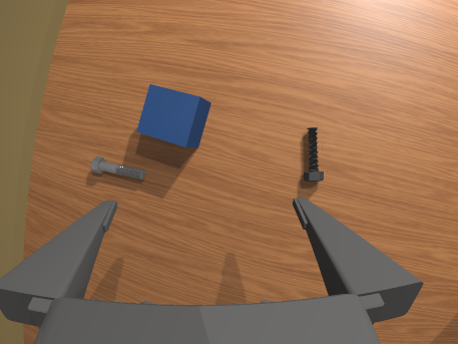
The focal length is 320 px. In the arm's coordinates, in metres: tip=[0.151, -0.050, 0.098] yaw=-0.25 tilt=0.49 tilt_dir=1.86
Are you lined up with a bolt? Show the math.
Bolt: pixel (313, 158)
Going straight down, the gripper lands at: (243, 179)
Error right in the picture ~ 0.064 m
Error up in the picture ~ 0.019 m
Picture right, in the arm's axes = (cos(yaw), sin(yaw)) = (cos(-0.25), sin(-0.25)) = (0.969, -0.247)
Picture up, in the arm's axes = (-sin(yaw), cos(yaw)) = (0.247, 0.969)
Move = error right * picture right + error up * picture up = 0.064 * (0.969, -0.247) + 0.019 * (0.247, 0.969) = (0.067, 0.003) m
New position = tip + move = (0.151, -0.050) + (0.067, 0.003) = (0.218, -0.047) m
Distance to move = sqrt(0.067**2 + 0.003**2) = 0.067 m
Lined up (within 0.02 m)? 0.067 >= 0.02, so no
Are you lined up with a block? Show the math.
Block: pixel (173, 116)
Going straight down, the gripper lands at: (243, 179)
Error right in the picture ~ -0.053 m
Error up in the picture ~ 0.057 m
Picture right, in the arm's axes = (cos(yaw), sin(yaw)) = (cos(-0.25), sin(-0.25)) = (0.969, -0.247)
Picture up, in the arm's axes = (-sin(yaw), cos(yaw)) = (0.247, 0.969)
Move = error right * picture right + error up * picture up = -0.053 * (0.969, -0.247) + 0.057 * (0.247, 0.969) = (-0.037, 0.068) m
New position = tip + move = (0.151, -0.050) + (-0.037, 0.068) = (0.114, 0.018) m
Distance to move = sqrt((-0.037)**2 + 0.068**2) = 0.077 m
Lined up (within 0.02 m)? 0.077 >= 0.02, so no
